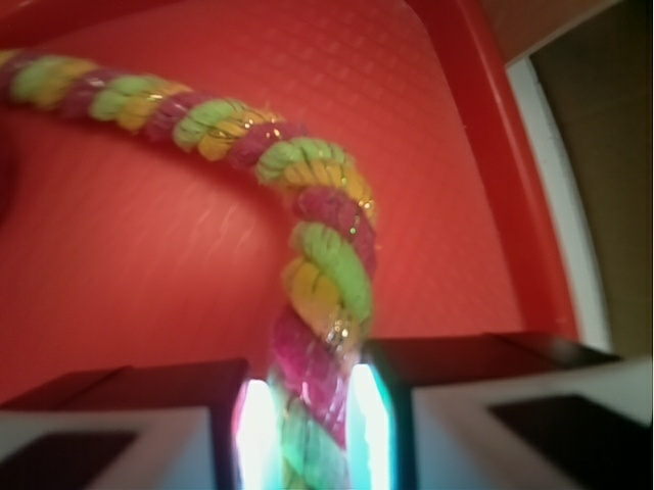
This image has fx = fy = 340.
| point (521, 295) z-depth | 0.153 meters |
| depth to point (317, 170) | 0.096 meters |
| camera range to point (40, 35) | 0.104 meters |
| point (534, 47) depth (from camera) | 0.121 meters |
| camera range to point (543, 17) | 0.112 meters |
| depth order point (38, 120) vs point (461, 313) - farther | point (461, 313) |
